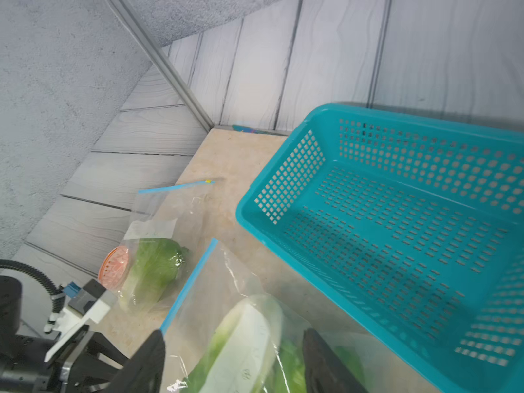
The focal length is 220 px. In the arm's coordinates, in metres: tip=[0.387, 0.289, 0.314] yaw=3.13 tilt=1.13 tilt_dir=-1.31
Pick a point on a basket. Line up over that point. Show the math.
Basket: at (404, 208)
Where the gripper would land: (337, 358)
Gap right in the picture ≈ 0.143 m
Gap up in the picture ≈ 0.184 m
Picture right, in the arm's axes = (cos(yaw), sin(yaw)) = (cos(3.13), sin(3.13)) = (-1.000, 0.012)
Picture up, in the arm's axes = (-sin(yaw), cos(yaw)) = (-0.012, -1.000)
Move = gap right × picture right + gap up × picture up = 0.143 × (-1.000, 0.012) + 0.184 × (-0.012, -1.000) = (-0.145, -0.182) m
Target = tip + move = (0.387, 0.289) + (-0.145, -0.182) = (0.242, 0.107) m
Length of the move = √((-0.145)² + (-0.182)²) = 0.233 m
Lined up before moving (within 0.02 m)? 0.233 ≥ 0.02, so no
